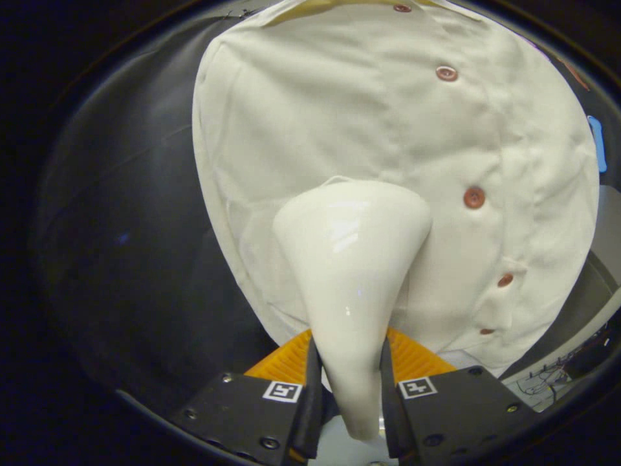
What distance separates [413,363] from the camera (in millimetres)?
70

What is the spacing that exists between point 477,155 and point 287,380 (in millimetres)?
182

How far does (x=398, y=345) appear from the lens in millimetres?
91

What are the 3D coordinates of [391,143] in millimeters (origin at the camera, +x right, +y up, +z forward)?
(50, 69, 118)

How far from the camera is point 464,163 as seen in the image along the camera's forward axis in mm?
100

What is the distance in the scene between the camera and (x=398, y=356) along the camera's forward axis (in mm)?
78

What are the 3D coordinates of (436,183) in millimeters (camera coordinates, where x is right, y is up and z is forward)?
(79, 38, 113)

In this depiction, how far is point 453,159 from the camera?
0.339 feet

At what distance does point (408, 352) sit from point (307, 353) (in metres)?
0.053

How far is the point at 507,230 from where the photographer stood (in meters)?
0.098

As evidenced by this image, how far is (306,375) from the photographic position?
0.073 meters

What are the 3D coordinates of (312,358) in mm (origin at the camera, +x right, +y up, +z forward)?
(-3, -73, 88)

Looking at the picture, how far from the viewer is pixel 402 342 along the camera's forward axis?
0.093 meters

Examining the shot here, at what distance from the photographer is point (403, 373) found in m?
0.063
